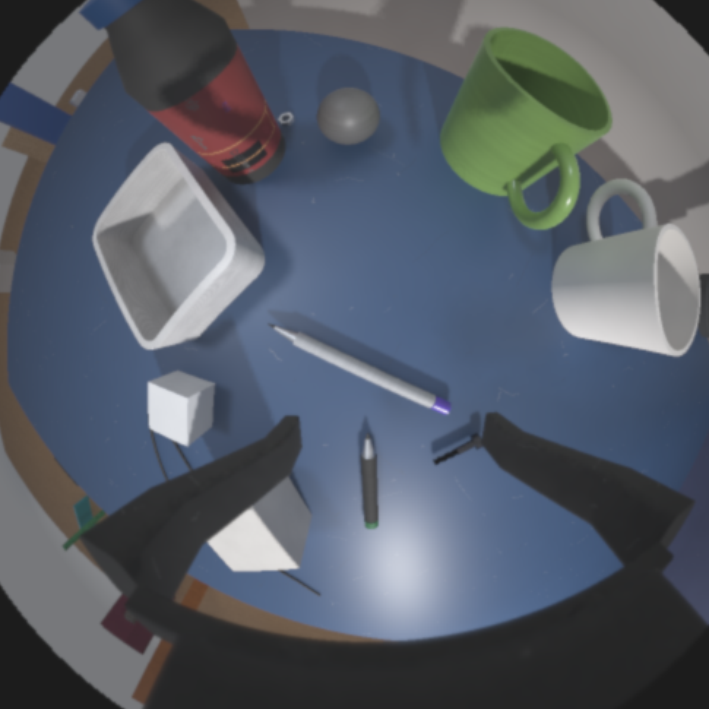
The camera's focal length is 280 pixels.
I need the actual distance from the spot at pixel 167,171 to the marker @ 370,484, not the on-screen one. Around 265 mm.
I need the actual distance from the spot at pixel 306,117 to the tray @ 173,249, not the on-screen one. Around 135 mm.
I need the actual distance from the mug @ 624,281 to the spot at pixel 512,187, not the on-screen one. Around 86 mm.
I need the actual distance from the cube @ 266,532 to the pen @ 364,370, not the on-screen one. Around 116 mm.
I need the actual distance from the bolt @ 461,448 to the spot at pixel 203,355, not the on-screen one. Around 191 mm.
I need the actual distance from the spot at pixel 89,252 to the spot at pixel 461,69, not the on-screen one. Around 609 mm.
